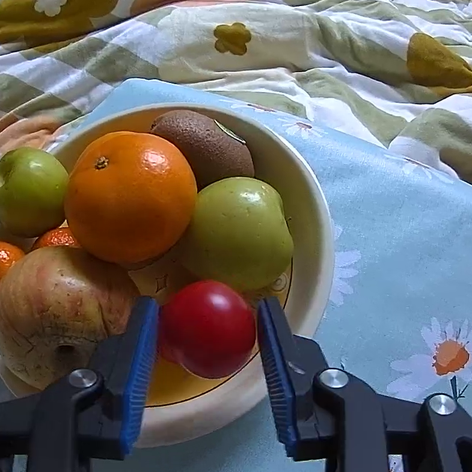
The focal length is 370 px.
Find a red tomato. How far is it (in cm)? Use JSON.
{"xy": [208, 327], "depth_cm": 10.2}
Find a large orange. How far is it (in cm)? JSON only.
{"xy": [131, 192], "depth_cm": 13.5}
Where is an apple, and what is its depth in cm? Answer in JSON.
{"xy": [27, 183], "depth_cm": 18.0}
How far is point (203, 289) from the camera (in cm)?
11.3
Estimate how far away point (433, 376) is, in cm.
14.9
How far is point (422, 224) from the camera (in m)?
0.193
